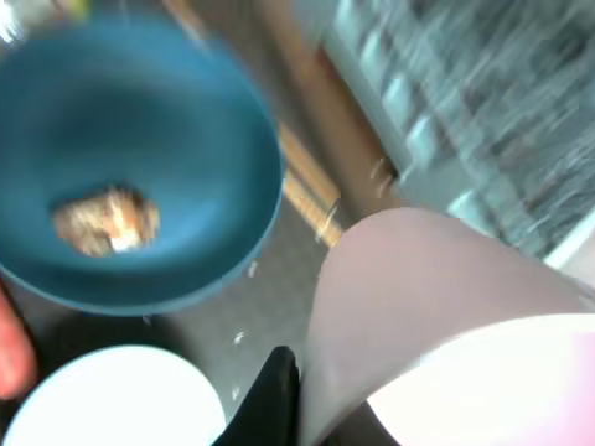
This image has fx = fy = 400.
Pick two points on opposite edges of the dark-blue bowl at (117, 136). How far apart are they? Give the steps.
True span ≈ 19.7 cm
Opposite edges: (50, 299), (184, 38)
Apparent span = √((184 - 50)² + (299 - 38)²) = 293 px
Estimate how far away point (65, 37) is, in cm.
26.0
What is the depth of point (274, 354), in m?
0.086
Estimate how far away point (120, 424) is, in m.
0.265
